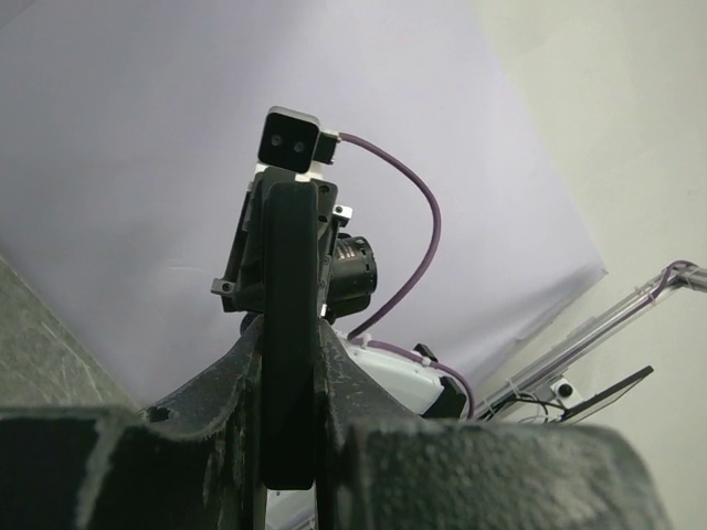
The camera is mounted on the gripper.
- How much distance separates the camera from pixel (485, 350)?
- 99.2cm
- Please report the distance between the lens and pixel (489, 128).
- 90.4cm
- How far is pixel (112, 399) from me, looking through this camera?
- 73.7cm
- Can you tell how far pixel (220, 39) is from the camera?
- 76.8cm
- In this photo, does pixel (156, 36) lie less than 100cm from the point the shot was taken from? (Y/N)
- Y
